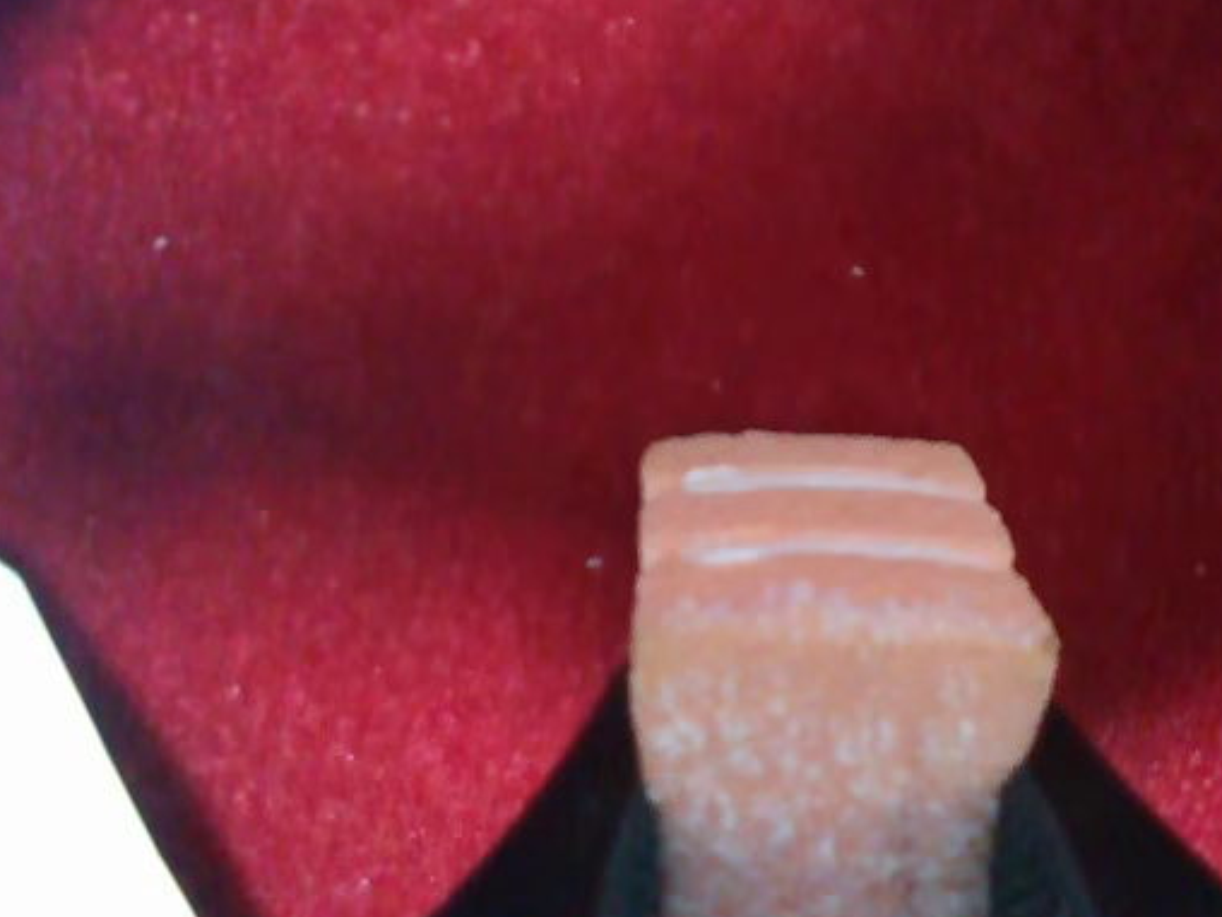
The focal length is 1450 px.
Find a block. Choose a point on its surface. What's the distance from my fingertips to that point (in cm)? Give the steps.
Where the fingertips would meet: at (810, 758), depth: about 12.4 cm
Block: at (828, 634), depth: about 9.0 cm
Ahead = object depth - fingertip depth = 9.0 - 12.4 = -3.4 cm
Right of the fingertips: about 0.0 cm
Down from the fingertips: about -1.6 cm
Distance = sqrt(ahead^2 + right^2 + down^2) = sqrt((-3.4)^2 + 0.0^2 + (-1.6)^2) = 3.8 cm
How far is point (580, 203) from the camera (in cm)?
11.5
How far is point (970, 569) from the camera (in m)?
0.098
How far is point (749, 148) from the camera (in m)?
0.115
